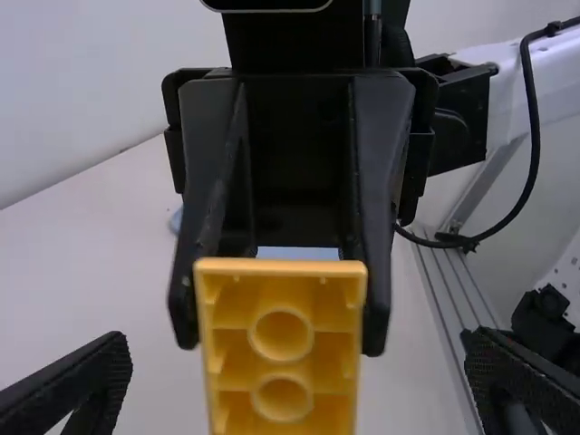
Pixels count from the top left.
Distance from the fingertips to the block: 1.3 in.
